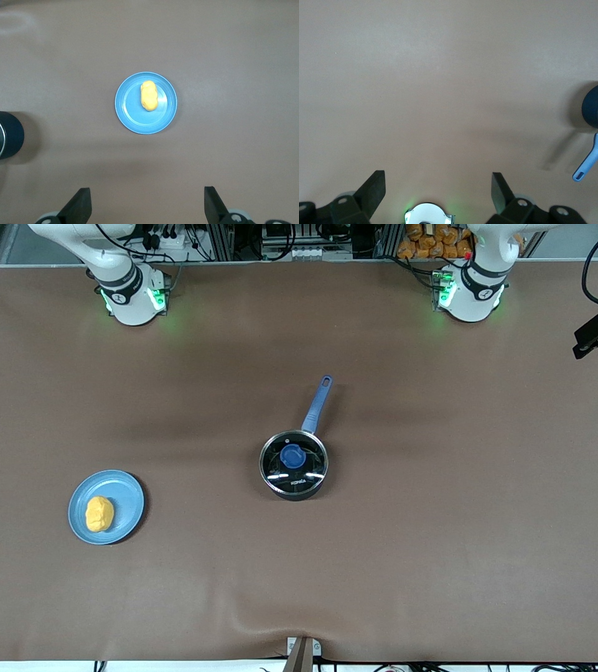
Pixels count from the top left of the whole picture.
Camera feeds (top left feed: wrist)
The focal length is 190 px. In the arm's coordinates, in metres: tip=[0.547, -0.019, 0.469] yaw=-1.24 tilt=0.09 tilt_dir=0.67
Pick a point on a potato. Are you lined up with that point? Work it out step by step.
Potato: at (148, 96)
Going straight down, the gripper lands at: (160, 134)
Offset right in the image: about -0.035 m
Offset up in the image: about 0.121 m
Image right, in the arm's axes = (cos(yaw), sin(yaw)) = (cos(-1.24), sin(-1.24)) = (0.325, -0.946)
Image up, in the arm's axes = (-sin(yaw), cos(yaw)) = (0.946, 0.325)
Move = offset right * image right + offset up * image up = -0.035 * (0.325, -0.946) + 0.121 * (0.946, 0.325) = (0.103, 0.072) m
Goal = tip + move = (0.547, -0.019) + (0.103, 0.072) = (0.650, 0.053) m
Distance to move = sqrt(0.103^2 + 0.072^2) = 0.126 m
Lined up (within 0.02 m)? 0.126 >= 0.02, so no
